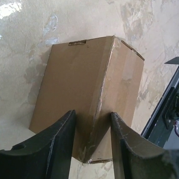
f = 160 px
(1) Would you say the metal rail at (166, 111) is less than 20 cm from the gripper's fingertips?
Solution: no
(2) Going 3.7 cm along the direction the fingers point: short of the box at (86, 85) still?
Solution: no
